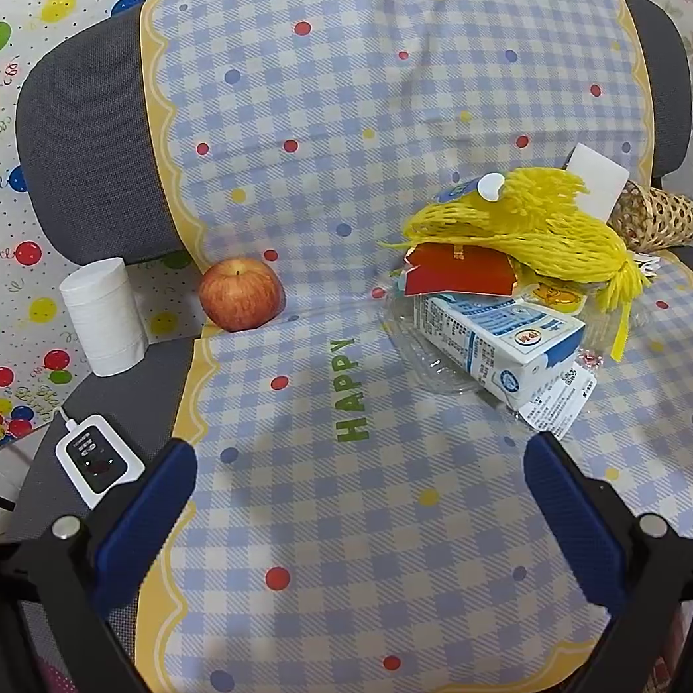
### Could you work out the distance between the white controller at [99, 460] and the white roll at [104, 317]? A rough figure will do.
14 cm

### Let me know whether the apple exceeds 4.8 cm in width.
Yep

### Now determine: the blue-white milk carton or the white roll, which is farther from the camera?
The white roll

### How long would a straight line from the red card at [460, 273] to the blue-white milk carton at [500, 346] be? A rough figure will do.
7 cm

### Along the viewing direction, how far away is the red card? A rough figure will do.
28 cm

